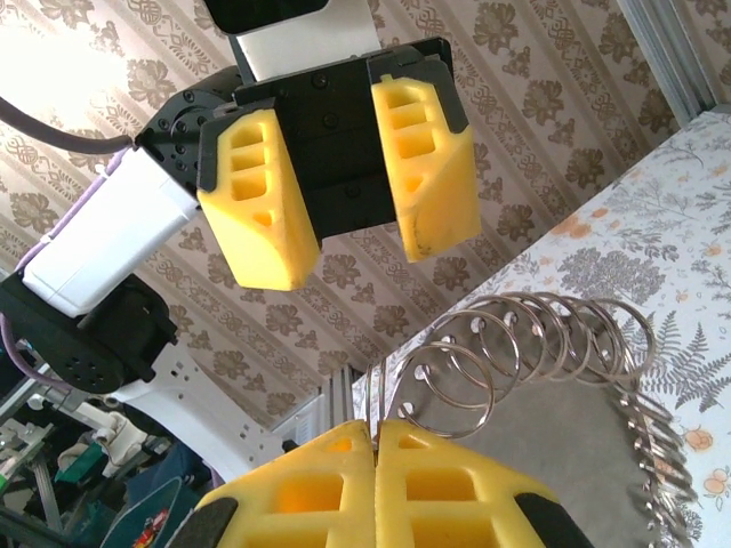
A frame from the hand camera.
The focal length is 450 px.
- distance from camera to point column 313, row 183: 7.3 in.
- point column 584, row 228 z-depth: 25.9 in.
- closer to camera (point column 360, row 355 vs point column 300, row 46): Point column 300, row 46.
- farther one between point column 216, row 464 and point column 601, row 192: Point column 601, row 192.
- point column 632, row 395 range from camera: 16.4 in.
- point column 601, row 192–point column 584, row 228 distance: 3.2 in.
